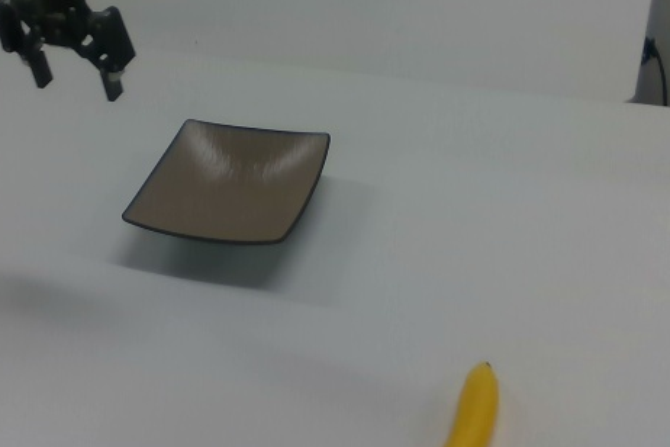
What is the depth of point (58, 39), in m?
0.884
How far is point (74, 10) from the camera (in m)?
0.851
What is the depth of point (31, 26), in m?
0.878
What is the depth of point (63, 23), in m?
0.866
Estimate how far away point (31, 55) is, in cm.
92.7
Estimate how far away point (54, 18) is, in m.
0.868
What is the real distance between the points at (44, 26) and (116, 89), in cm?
9.5
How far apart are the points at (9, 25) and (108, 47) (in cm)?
12.5
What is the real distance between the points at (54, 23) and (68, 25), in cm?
1.8
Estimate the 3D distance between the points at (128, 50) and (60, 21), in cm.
7.2
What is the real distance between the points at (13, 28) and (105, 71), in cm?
11.7
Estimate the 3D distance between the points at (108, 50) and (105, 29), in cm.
2.4
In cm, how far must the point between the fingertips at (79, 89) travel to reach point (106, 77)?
5.9
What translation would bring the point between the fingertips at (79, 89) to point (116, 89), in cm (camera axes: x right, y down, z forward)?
4.5, 0.1, -3.8
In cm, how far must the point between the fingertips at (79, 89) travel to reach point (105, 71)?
6.8
